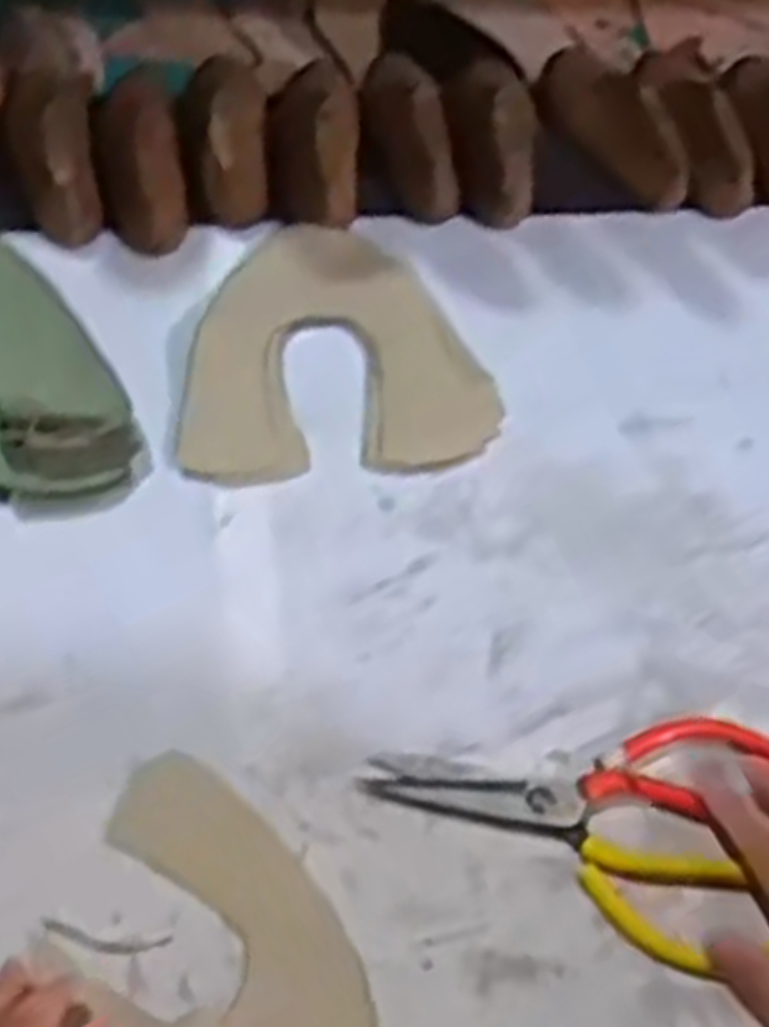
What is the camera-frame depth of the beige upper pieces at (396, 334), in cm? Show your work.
Edges: (179, 410), (503, 410)
Physical span across the view ≈ 18.5 cm
Apparent span = 503 - 179 = 324 px
Focal length ≈ 1360 px
Depth = focal length * physical span / apparent span = 1360 * 18.5 / 324 = 77.7 cm
